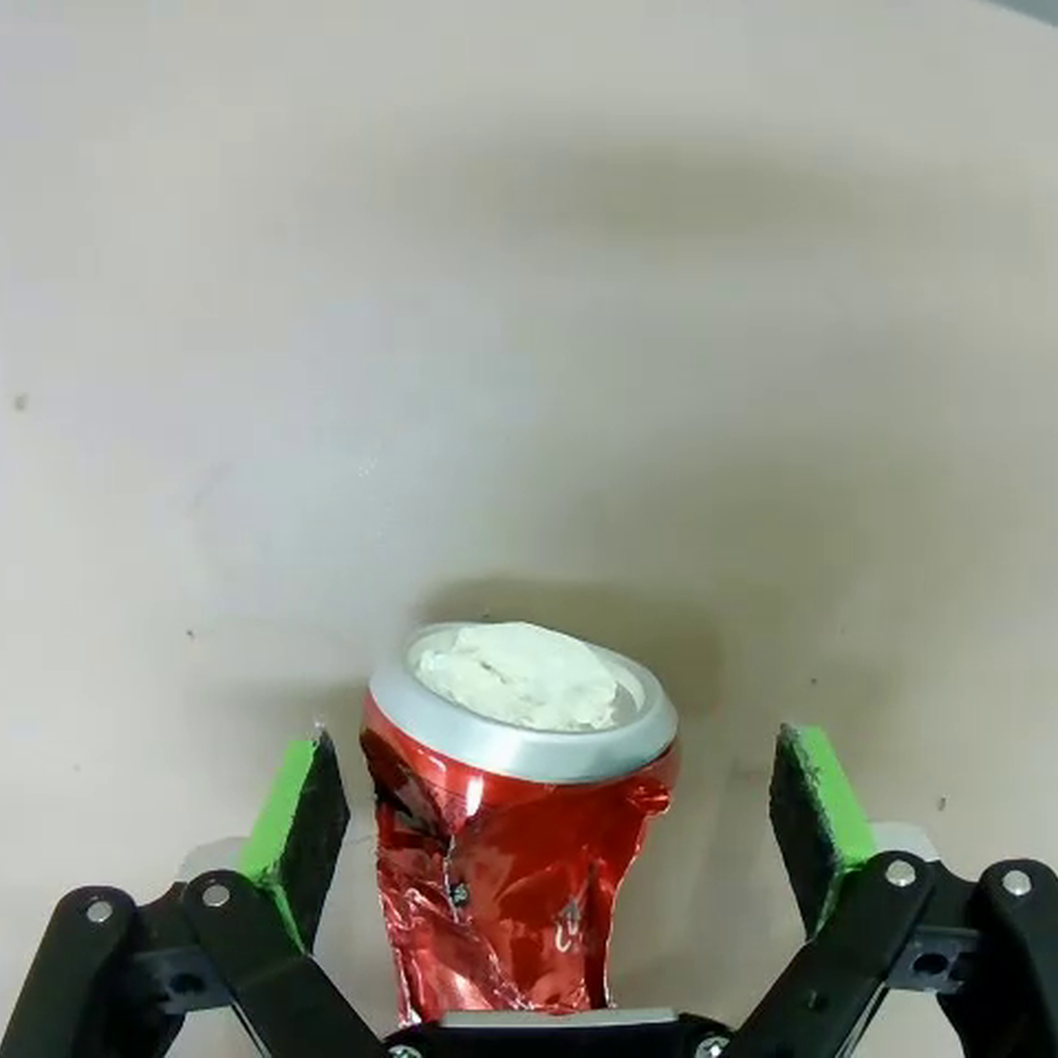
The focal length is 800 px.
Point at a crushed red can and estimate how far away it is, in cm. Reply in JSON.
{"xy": [514, 827], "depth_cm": 12.2}
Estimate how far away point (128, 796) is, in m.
0.170
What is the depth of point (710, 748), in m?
0.166
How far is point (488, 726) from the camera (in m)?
0.119
